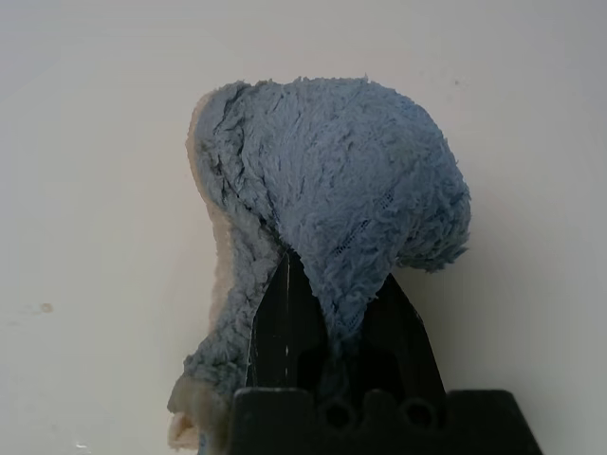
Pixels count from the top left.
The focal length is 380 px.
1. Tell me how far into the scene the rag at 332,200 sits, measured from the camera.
roughly 8.7cm
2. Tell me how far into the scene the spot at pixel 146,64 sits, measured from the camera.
roughly 15.3cm
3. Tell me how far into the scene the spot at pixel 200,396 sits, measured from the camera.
roughly 9.7cm
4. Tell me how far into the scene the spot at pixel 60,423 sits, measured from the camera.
roughly 12.1cm
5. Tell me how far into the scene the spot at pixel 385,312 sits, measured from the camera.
roughly 8.6cm
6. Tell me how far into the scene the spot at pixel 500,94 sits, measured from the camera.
roughly 15.7cm
